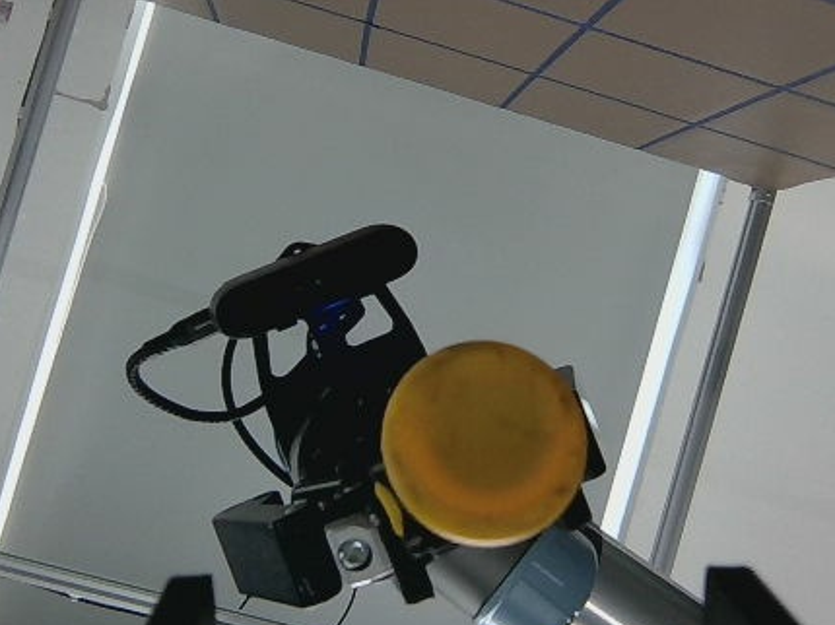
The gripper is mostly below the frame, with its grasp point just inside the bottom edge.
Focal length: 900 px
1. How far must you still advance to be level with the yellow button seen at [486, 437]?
About 1.1 cm.
